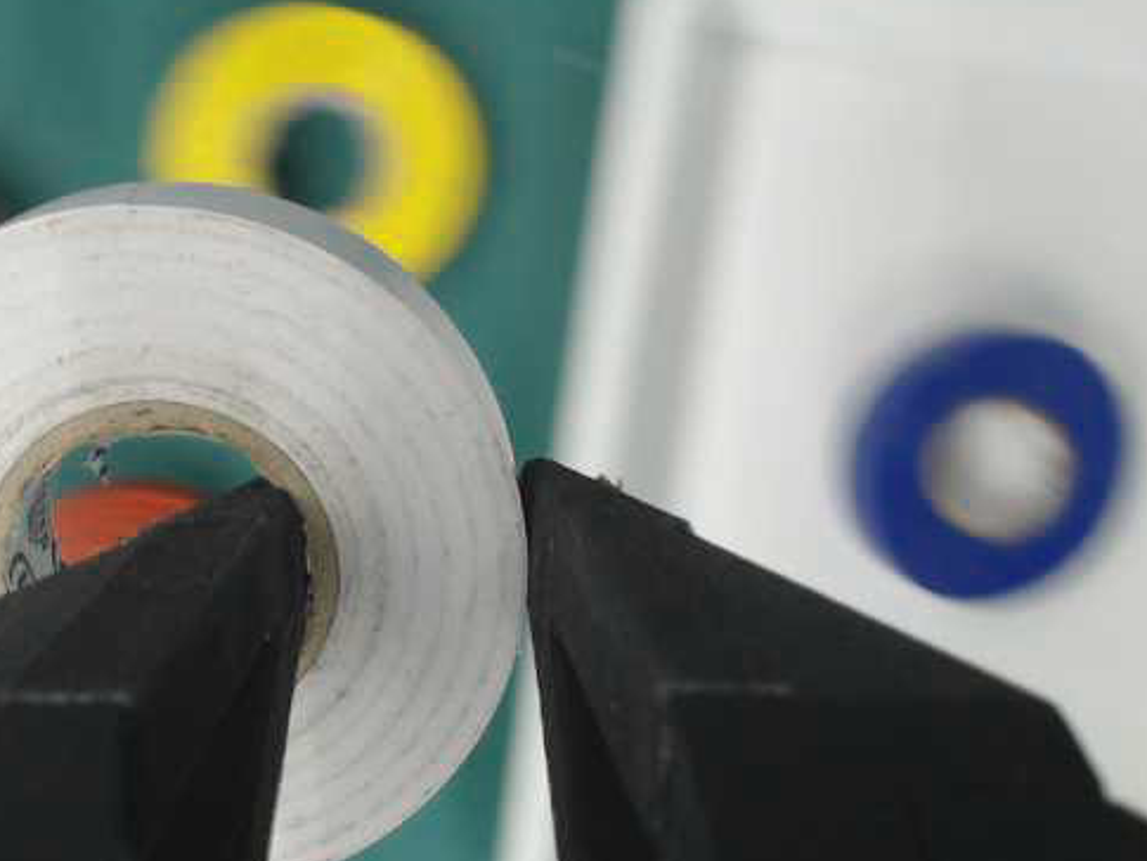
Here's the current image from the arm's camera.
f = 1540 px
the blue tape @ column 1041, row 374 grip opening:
7.1 cm
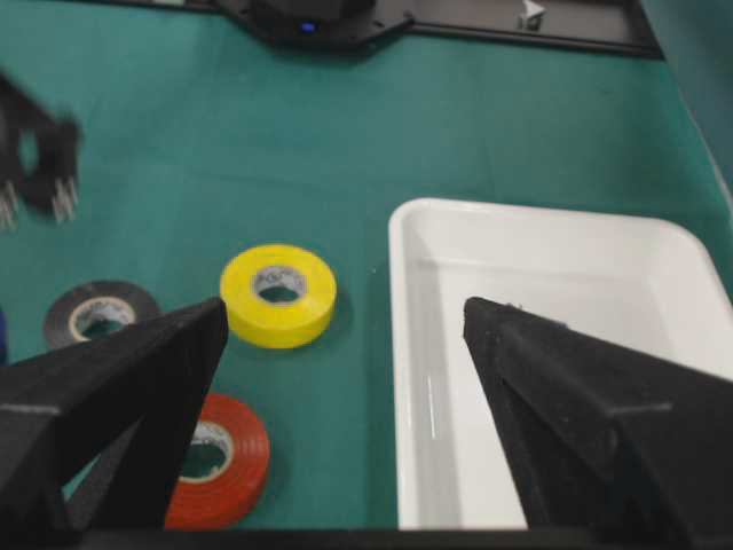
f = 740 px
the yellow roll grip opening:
6.9 cm
